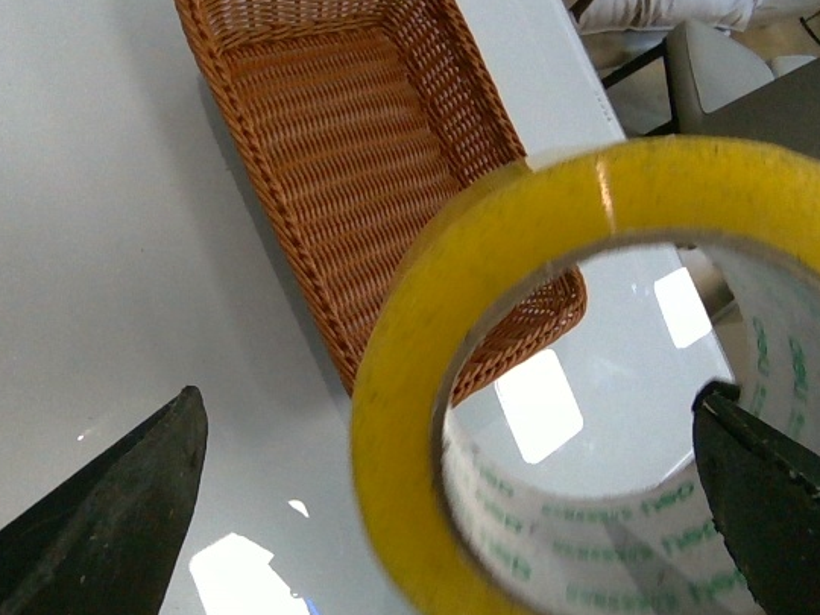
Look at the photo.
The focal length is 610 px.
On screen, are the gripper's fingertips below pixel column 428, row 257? Yes.
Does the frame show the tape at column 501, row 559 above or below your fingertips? The tape at column 501, row 559 appears below the fingertips in the frame.
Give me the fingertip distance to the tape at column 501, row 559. The fingertips are 41 mm from the tape at column 501, row 559.
